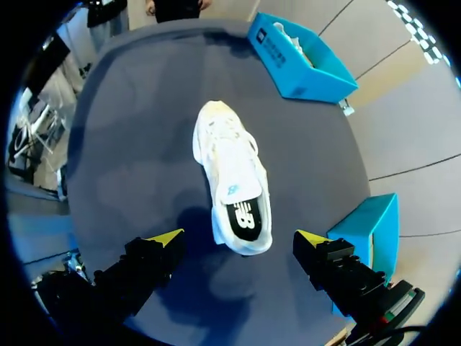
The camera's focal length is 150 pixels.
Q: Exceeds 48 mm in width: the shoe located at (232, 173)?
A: Yes.
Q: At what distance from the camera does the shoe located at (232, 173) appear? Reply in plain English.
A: 209 mm or so.
